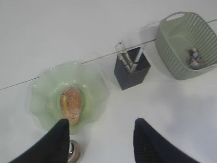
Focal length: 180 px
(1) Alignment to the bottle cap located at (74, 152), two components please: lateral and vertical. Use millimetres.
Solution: 54 left, then 205 down
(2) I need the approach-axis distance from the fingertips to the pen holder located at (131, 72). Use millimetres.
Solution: 423
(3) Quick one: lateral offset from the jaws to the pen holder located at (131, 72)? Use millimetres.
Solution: 95 right
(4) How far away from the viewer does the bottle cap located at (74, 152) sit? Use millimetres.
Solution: 392
